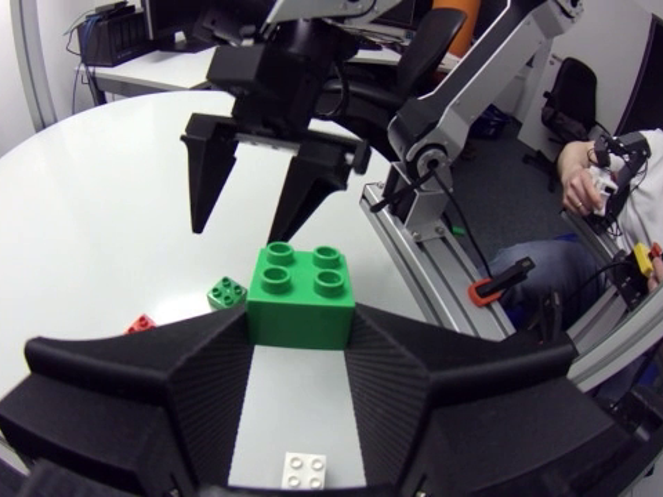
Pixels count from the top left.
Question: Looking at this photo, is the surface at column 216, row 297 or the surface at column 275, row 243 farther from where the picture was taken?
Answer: The surface at column 216, row 297.

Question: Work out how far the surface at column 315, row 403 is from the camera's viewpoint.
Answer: ~268 millimeters.

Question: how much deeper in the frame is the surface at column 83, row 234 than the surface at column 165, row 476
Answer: ~301 millimeters.

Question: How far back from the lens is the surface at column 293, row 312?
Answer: ~95 millimeters.

